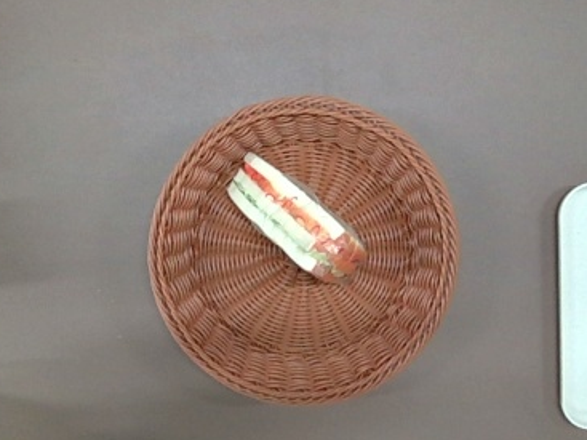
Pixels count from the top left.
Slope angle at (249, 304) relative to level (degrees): 4°
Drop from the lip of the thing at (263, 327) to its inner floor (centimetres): 4.9 cm
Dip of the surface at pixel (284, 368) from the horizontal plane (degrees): 49°
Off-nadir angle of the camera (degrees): 3°
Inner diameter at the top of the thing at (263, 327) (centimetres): 27.4 cm
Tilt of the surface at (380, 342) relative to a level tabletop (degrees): 48°
